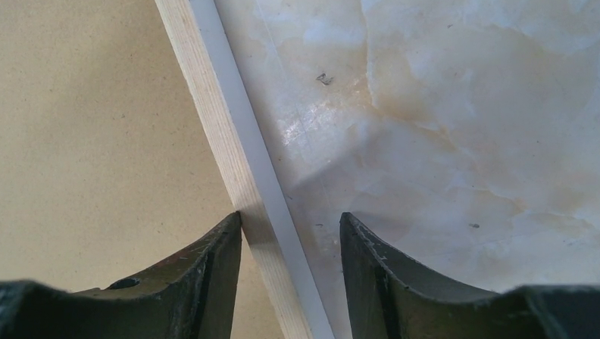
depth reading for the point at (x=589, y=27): 10.7 cm
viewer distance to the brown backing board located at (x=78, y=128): 17.6 cm
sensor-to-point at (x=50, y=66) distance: 17.2 cm
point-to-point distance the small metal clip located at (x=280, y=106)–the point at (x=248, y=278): no small metal clip in this image
